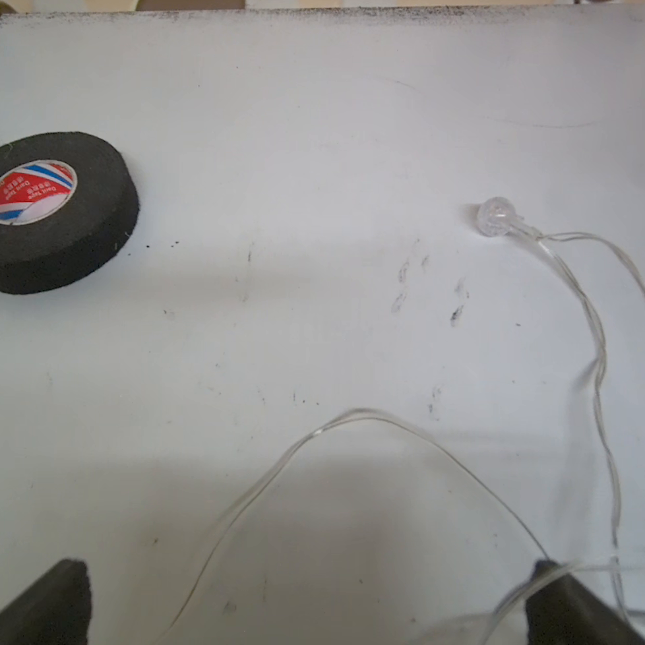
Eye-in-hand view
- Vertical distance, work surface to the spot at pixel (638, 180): 0 inches
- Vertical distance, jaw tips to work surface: 2 inches
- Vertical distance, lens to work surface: 6 inches
